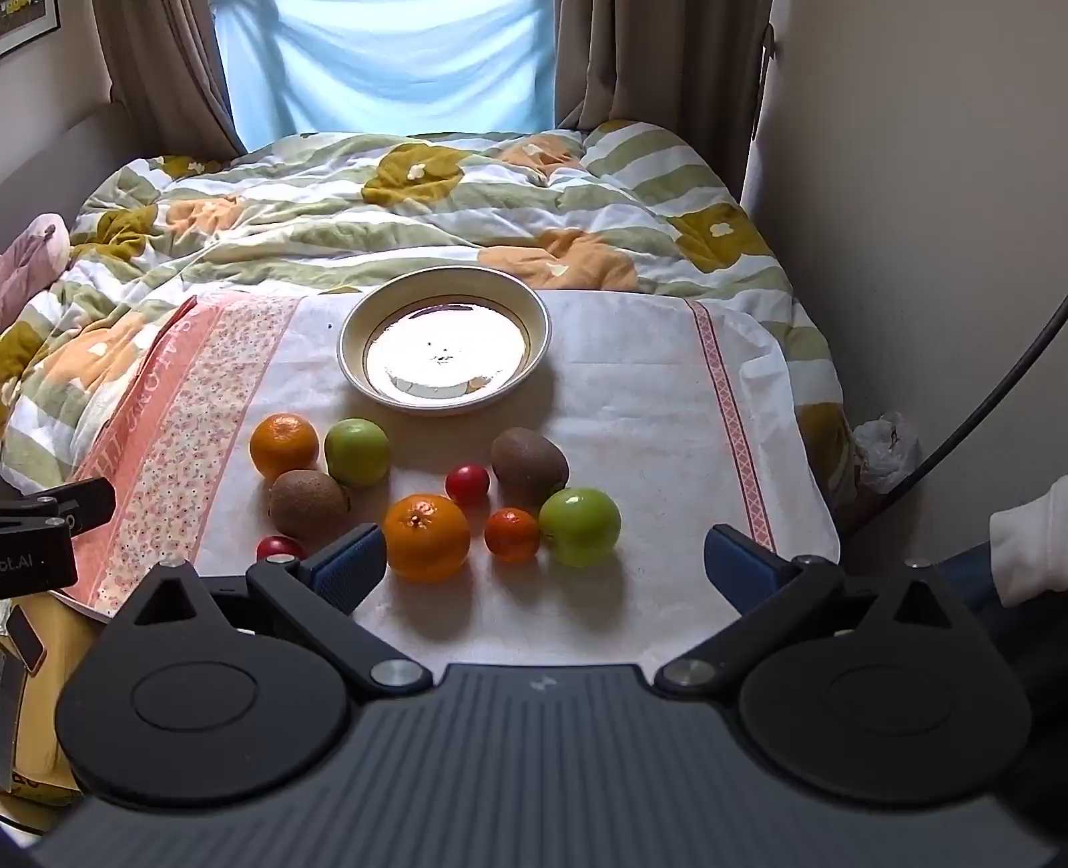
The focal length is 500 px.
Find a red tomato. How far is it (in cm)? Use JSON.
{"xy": [468, 483], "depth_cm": 36.3}
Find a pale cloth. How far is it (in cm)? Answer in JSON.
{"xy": [621, 393], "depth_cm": 45.3}
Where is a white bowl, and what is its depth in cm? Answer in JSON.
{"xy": [446, 338], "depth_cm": 48.3}
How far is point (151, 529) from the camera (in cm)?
33.8
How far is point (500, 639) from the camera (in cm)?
31.0
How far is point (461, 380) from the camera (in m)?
0.45
